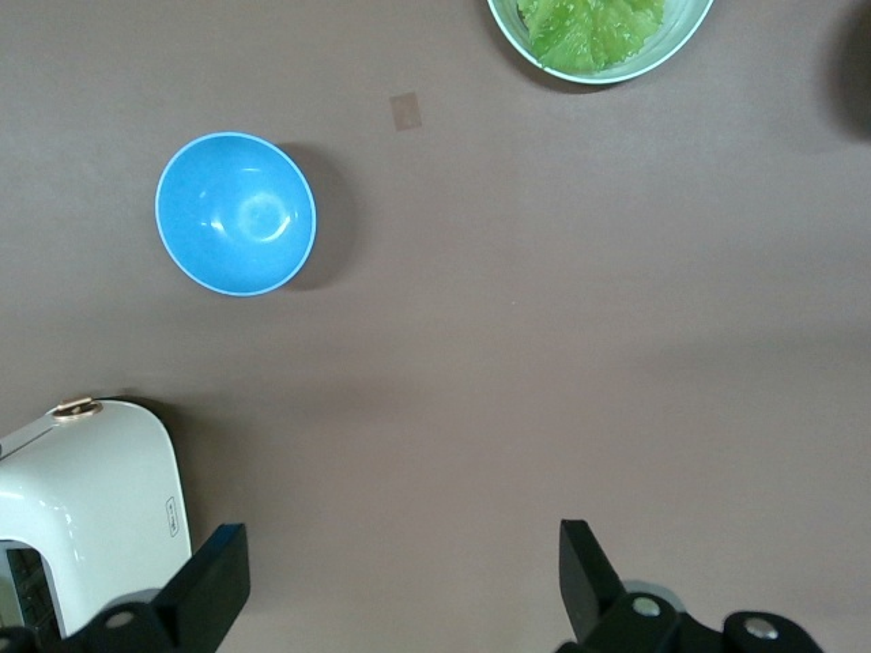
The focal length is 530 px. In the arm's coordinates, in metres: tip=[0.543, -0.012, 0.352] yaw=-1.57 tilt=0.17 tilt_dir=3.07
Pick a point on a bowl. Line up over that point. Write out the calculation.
Bowl: at (234, 203)
Spot straight below the gripper: (433, 302)
Gap right in the image ~ -0.180 m
Gap up in the image ~ 0.098 m
Image right, in the arm's axes = (cos(yaw), sin(yaw)) = (cos(-1.57), sin(-1.57)) = (0.001, -1.000)
Image up, in the arm's axes = (-sin(yaw), cos(yaw)) = (1.000, 0.001)
Move = gap right * image right + gap up * image up = -0.180 * (0.001, -1.000) + 0.098 * (1.000, 0.001) = (0.098, 0.180) m
Target = tip + move = (0.543, -0.012) + (0.098, 0.180) = (0.641, 0.168) m
Distance to move = sqrt(0.098**2 + 0.180**2) = 0.205 m
Lined up already (within 0.02 m)? 0.205 >= 0.02, so no
